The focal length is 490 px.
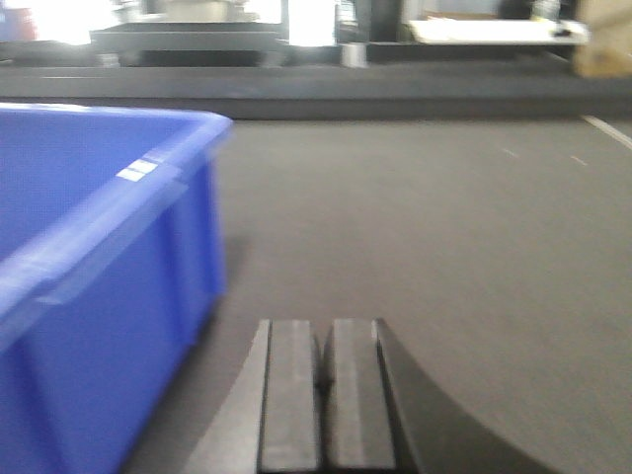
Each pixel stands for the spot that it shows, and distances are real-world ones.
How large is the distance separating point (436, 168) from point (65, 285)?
23.50 inches

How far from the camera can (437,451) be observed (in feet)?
0.22

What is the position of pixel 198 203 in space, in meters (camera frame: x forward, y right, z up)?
(0.374, -0.089, 0.013)

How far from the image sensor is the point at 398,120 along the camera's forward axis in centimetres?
92.3

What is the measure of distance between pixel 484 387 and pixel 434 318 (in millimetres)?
79

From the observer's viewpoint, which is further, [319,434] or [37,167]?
[37,167]

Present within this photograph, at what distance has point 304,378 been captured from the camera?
0.285 feet

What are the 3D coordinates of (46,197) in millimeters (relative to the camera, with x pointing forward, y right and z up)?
(435, -237, 20)

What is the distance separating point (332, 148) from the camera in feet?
2.61

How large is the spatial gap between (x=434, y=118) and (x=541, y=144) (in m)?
0.20

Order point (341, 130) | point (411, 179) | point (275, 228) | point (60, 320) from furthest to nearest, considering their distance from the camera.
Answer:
point (341, 130) → point (411, 179) → point (275, 228) → point (60, 320)

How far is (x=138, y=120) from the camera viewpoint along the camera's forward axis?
0.39 m

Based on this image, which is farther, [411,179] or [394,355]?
[411,179]

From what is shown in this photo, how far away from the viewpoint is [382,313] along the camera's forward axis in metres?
0.43

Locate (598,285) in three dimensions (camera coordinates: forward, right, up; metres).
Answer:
(0.466, 0.267, -0.062)

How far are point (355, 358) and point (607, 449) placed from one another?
0.31m

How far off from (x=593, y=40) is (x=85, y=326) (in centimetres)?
116.8

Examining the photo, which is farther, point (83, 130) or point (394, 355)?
point (83, 130)

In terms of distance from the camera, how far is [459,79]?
0.89m

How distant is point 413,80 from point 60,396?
0.80m

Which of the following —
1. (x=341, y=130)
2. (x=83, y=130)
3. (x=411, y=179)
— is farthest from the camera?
(x=341, y=130)

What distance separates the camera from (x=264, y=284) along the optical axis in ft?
1.55

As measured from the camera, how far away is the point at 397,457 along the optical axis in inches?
2.78
